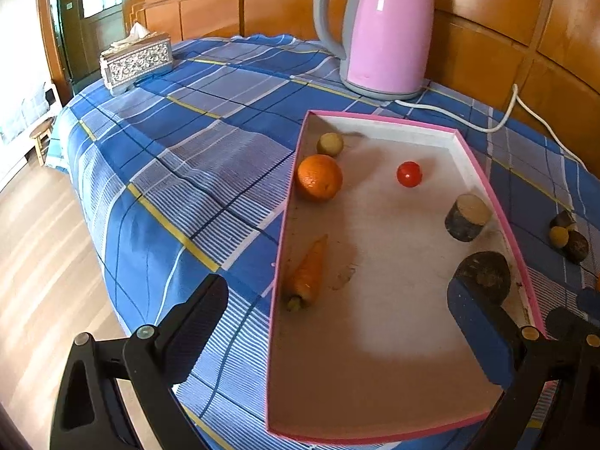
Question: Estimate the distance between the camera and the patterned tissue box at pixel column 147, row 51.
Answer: 38.8 centimetres

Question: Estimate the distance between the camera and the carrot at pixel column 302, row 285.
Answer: 15.4 centimetres

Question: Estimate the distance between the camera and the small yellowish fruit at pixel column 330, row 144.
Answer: 26.2 centimetres

